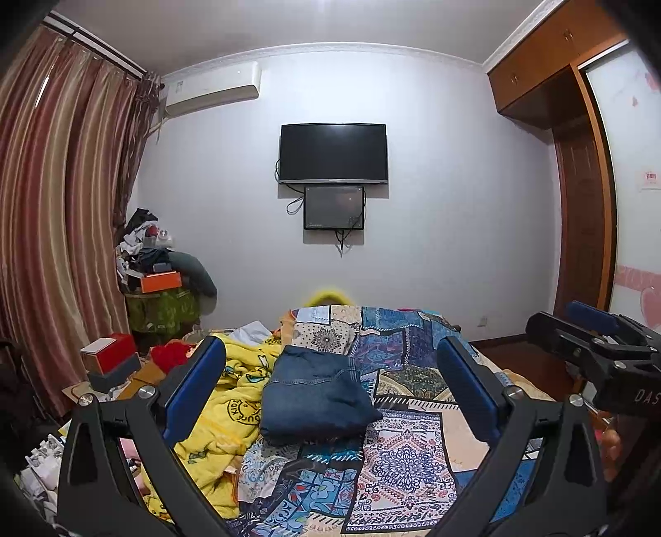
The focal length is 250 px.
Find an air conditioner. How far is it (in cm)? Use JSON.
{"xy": [213, 88], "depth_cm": 139.0}
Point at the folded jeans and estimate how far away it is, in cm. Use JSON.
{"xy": [317, 392], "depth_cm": 48.3}
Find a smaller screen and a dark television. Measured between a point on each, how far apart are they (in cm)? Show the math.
Smaller screen: pixel (334, 208), depth ~ 159.0 cm
Dark television: pixel (334, 153), depth ~ 154.3 cm
Difference in the image plane ~ 37.1 cm
Depth difference = 159.0 - 154.3 = 4.7 cm
Distance = sqrt(difference in the image plane**2 + depth difference**2) = sqrt(37.1**2 + 4.7**2) = 37.4 cm
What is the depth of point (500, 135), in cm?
156.0
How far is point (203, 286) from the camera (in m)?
1.620
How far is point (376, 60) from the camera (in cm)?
149.1
